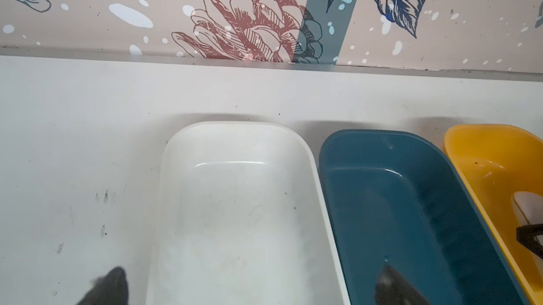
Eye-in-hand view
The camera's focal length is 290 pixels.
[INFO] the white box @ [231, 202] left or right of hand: left
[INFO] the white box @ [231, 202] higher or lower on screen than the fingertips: higher
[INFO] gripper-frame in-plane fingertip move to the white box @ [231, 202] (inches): left by 0.8 and down by 6.0
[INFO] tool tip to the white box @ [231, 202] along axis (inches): 7.8
